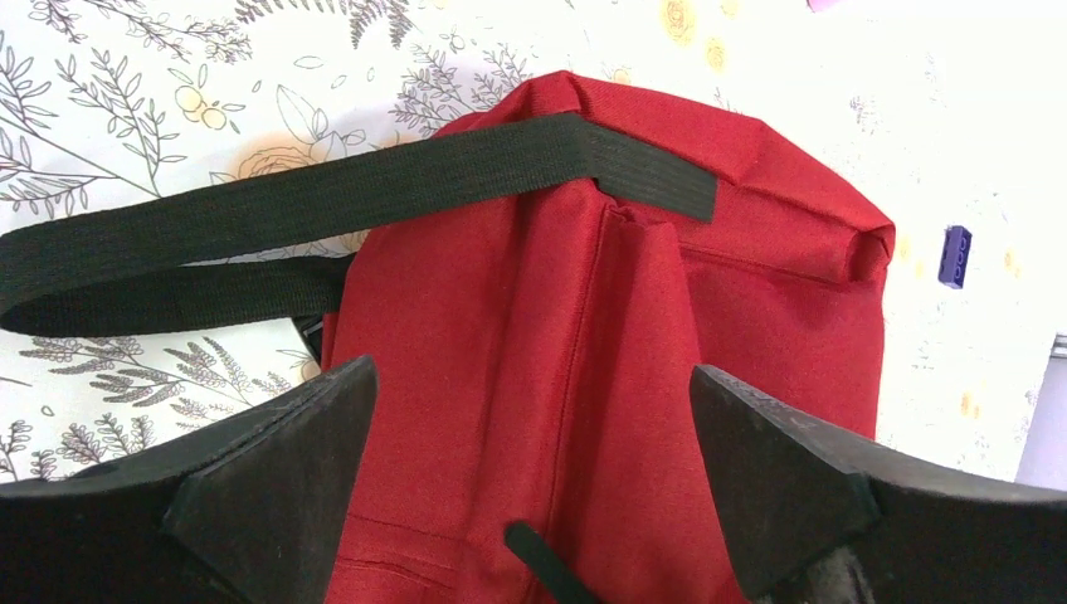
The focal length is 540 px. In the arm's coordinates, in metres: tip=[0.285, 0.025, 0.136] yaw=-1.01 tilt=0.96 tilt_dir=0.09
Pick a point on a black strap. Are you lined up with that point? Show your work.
Black strap: at (98, 279)
Spot straight below the gripper: (431, 348)
Offset right in the picture ≈ -0.102 m
Offset up in the picture ≈ 0.025 m
Picture right, in the arm's axes = (cos(yaw), sin(yaw)) = (cos(-1.01), sin(-1.01)) = (0.532, -0.847)
Picture up, in the arm's axes = (-sin(yaw), cos(yaw)) = (0.847, 0.532)
Move = offset right × picture right + offset up × picture up = -0.102 × (0.532, -0.847) + 0.025 × (0.847, 0.532) = (-0.033, 0.100) m
Target = tip + move = (0.285, 0.025) + (-0.033, 0.100) = (0.252, 0.125) m
Distance to move = √((-0.033)² + 0.100²) = 0.105 m
Lined up (within 0.02 m)? 0.105 ≥ 0.02, so no
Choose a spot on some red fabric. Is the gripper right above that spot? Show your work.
Red fabric: at (539, 307)
Spot straight below the gripper: (431, 348)
Offset right in the picture ≈ 0.031 m
Offset up in the picture ≈ 0.016 m
Picture right, in the arm's axes = (cos(yaw), sin(yaw)) = (cos(-1.01), sin(-1.01)) = (0.532, -0.847)
Picture up, in the arm's axes = (-sin(yaw), cos(yaw)) = (0.847, 0.532)
Move = offset right × picture right + offset up × picture up = 0.031 × (0.532, -0.847) + 0.016 × (0.847, 0.532) = (0.030, -0.018) m
Target = tip + move = (0.285, 0.025) + (0.030, -0.018) = (0.315, 0.007) m
Distance to move = √(0.030² + (-0.018)²) = 0.035 m
Lined up (within 0.02 m)? 0.035 ≥ 0.02, so no
